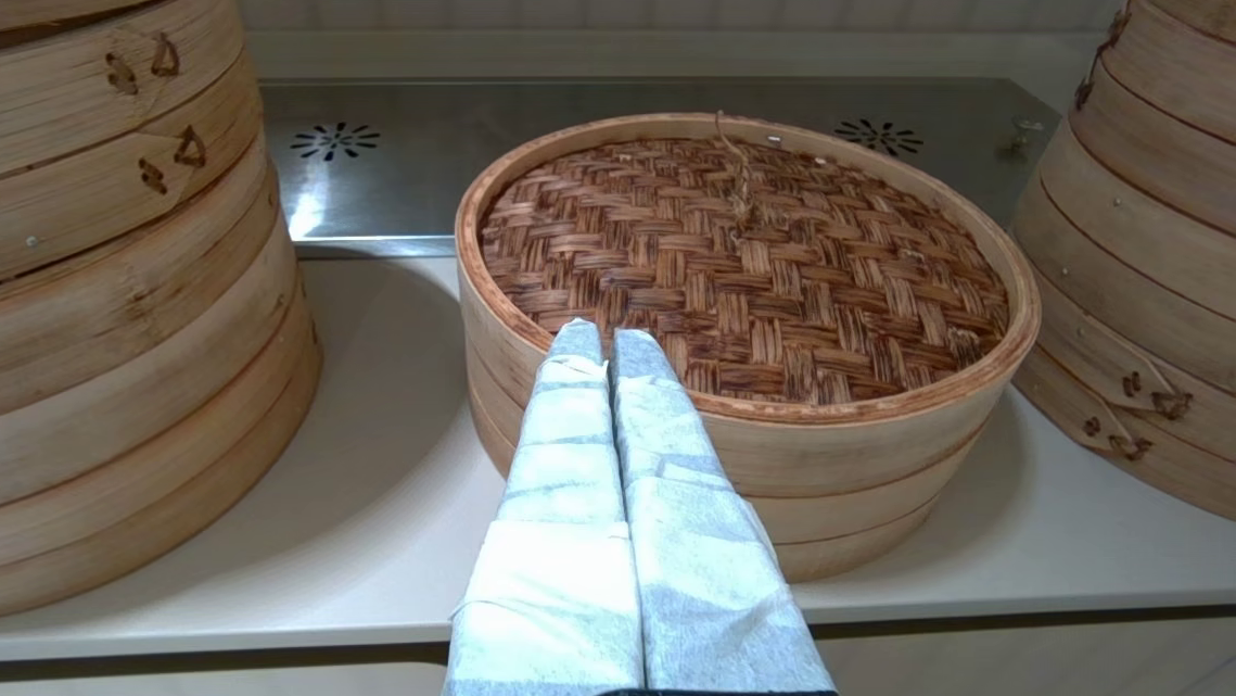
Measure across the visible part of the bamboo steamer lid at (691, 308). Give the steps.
Real size ≈ 25.8 cm
Edges: (459, 217), (982, 423)
Size in pixels = √((982 − 459)² + (423 − 217)²) = 562 px
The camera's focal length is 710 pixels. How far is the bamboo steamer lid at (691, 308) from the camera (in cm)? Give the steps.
Distance = focal length × real size / size in pixels = 710 × 25.8 / 562 = 32.6 cm
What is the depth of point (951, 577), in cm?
34.2
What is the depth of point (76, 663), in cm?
32.5
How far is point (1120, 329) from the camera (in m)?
0.361
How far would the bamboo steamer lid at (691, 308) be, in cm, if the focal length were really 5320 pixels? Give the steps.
Distance = focal length × real size / size in pixels = 5320 × 25.8 / 562 = 244.2 cm
